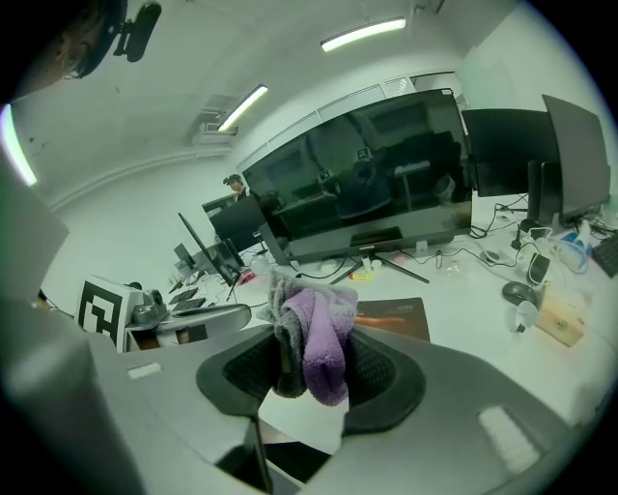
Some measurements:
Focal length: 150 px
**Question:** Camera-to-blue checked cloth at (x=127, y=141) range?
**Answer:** Not found.

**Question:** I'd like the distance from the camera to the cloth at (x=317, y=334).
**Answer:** 8.1 cm.

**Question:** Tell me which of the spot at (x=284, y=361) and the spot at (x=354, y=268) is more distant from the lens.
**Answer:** The spot at (x=354, y=268).

